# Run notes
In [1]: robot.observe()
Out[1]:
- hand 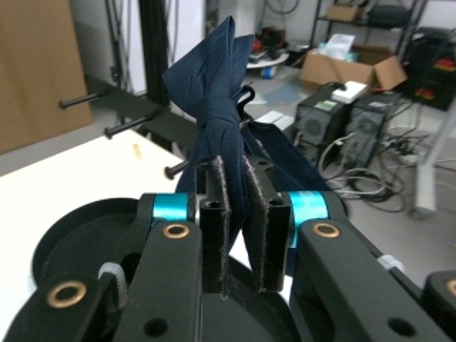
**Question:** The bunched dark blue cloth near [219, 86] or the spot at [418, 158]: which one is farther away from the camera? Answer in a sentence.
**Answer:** Between the bunched dark blue cloth near [219, 86] and the spot at [418, 158], the one lying at greater depth is the spot at [418, 158].

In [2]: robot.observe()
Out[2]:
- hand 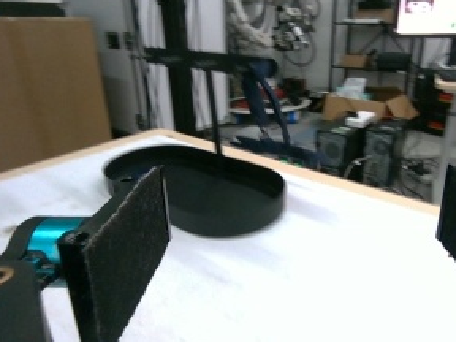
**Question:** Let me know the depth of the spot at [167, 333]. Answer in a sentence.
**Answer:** The spot at [167, 333] sits 0.29m from the camera.

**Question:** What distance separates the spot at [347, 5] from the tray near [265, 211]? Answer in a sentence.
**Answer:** The Euclidean distance from the spot at [347, 5] to the tray near [265, 211] measures 3.41m.

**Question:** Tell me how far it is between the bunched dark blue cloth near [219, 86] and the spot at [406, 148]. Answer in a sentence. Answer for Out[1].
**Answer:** The segment joining the bunched dark blue cloth near [219, 86] and the spot at [406, 148] has a length of 1.97m.

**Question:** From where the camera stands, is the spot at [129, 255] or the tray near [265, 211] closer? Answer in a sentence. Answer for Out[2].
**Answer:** Of the tray near [265, 211] and the spot at [129, 255], the one nearer the lens is the spot at [129, 255].

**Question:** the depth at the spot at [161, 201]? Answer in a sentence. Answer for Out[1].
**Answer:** In camera coordinates, the spot at [161, 201] has a depth of 0.09m.

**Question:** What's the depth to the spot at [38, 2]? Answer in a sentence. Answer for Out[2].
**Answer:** The estimated depth of the spot at [38, 2] from the camera is 2.41m.

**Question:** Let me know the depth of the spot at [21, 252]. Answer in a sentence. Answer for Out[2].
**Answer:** Looking through the camera, the spot at [21, 252] is about 0.07m away.

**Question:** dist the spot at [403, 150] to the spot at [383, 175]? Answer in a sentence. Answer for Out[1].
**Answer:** The vector from the spot at [403, 150] to the spot at [383, 175] has a length of 0.27m.

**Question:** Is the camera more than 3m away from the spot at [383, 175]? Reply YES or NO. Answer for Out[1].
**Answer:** NO.

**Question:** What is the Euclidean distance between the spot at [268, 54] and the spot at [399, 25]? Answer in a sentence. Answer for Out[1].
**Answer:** The estimated distance from the spot at [399, 25] to the spot at [268, 54] is 1.05m.

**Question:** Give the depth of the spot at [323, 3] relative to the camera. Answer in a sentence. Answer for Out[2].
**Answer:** Relative to the camera, the spot at [323, 3] sits at a depth of 3.23m.

